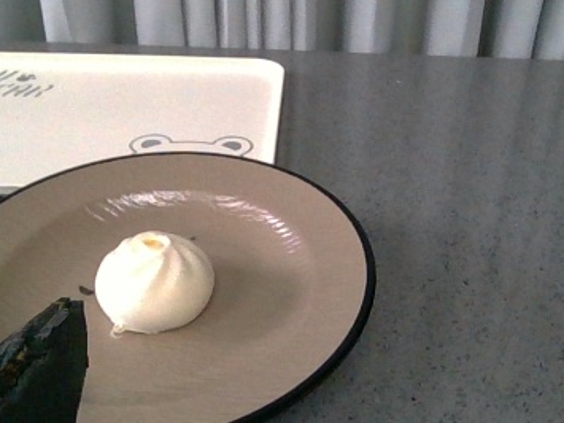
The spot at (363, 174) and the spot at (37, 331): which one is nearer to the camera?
Closer: the spot at (37, 331)
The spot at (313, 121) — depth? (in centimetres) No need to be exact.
Approximately 56 cm.
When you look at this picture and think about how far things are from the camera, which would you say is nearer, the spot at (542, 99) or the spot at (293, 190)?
The spot at (293, 190) is closer.
